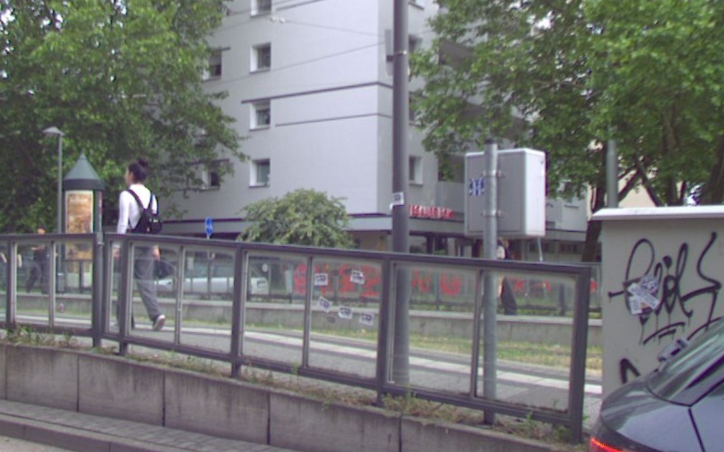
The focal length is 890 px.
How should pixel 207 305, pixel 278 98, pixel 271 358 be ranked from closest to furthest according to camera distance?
1. pixel 271 358
2. pixel 207 305
3. pixel 278 98

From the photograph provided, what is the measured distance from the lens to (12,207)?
56.0m

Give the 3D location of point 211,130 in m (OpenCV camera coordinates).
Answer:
(-6.65, -4.10, 38.81)

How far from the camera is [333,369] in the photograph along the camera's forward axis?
630cm

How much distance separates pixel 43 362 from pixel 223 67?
39.0 meters

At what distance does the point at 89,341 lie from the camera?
24.8ft

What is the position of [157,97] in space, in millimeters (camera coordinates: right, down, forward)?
(-9519, -5854, 40760)

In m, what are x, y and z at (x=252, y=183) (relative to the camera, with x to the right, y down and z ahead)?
(-5.47, -2.05, 43.89)

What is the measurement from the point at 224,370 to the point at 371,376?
1151mm

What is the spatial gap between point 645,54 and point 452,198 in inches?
782

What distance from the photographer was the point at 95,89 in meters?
35.2

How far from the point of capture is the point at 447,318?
15.1 meters

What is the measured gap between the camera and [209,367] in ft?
20.9

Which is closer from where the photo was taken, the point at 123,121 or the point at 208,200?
the point at 123,121

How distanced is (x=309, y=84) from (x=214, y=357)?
36.3 meters

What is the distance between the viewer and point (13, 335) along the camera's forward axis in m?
7.56

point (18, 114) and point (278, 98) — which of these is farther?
point (278, 98)

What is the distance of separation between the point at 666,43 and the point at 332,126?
18.1 meters

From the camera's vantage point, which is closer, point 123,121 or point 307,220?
point 307,220

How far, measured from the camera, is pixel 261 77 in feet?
143

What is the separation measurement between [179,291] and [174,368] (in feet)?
1.83

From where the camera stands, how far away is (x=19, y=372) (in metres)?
7.41

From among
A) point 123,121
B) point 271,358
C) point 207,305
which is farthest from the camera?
point 123,121
